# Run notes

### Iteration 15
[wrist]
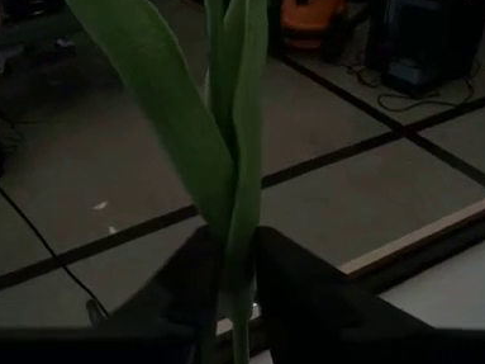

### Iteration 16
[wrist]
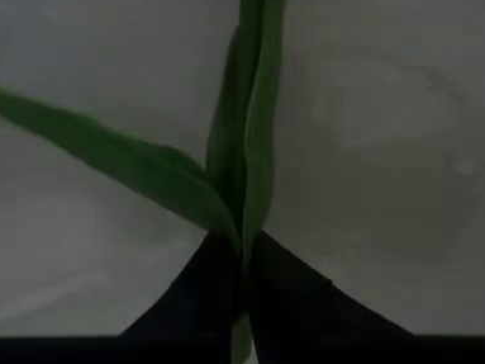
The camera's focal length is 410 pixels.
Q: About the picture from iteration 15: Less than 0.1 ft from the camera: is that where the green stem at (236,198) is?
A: No.
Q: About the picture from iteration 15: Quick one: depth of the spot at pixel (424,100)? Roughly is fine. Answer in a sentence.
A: The estimated depth of the spot at pixel (424,100) from the camera is 8 ft.
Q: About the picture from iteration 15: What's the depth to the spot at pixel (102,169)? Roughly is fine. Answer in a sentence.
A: From the lens, the spot at pixel (102,169) is about 7 ft away.
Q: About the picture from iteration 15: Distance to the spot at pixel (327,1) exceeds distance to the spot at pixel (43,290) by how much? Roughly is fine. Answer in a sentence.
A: From the camera, the spot at pixel (327,1) is more distant than the spot at pixel (43,290) by 4 ft.
